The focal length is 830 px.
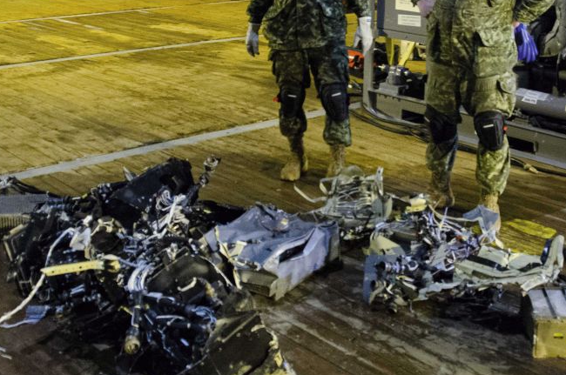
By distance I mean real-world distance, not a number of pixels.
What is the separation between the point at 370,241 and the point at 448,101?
1180mm

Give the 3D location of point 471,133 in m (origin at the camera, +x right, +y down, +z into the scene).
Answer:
(1.54, -0.44, 6.64)

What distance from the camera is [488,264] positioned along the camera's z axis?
395 centimetres

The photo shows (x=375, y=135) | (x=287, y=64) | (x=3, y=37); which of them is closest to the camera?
(x=287, y=64)

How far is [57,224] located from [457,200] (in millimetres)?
2559

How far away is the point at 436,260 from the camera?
155 inches

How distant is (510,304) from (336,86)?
215 centimetres

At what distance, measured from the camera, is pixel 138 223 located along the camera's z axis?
4.10 m

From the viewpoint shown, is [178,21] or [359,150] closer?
[359,150]

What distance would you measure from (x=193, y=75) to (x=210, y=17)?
15.1ft

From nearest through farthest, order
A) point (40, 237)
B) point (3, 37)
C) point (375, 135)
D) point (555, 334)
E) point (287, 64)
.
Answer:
1. point (555, 334)
2. point (40, 237)
3. point (287, 64)
4. point (375, 135)
5. point (3, 37)

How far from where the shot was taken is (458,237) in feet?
13.5

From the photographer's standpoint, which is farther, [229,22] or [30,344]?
[229,22]

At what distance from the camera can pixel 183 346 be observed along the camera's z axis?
10.6 ft

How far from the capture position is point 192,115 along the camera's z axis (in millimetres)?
7580

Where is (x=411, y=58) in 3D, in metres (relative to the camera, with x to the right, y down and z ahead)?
(1.60, -1.61, 10.18)

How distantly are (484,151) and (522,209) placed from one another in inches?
22.3

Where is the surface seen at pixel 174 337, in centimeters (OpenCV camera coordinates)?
(-41, 57, 326)

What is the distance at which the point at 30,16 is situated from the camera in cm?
1353

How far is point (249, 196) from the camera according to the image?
5487 mm

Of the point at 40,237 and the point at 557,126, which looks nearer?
the point at 40,237

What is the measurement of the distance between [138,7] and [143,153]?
29.5 ft

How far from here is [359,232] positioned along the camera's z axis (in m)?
4.69
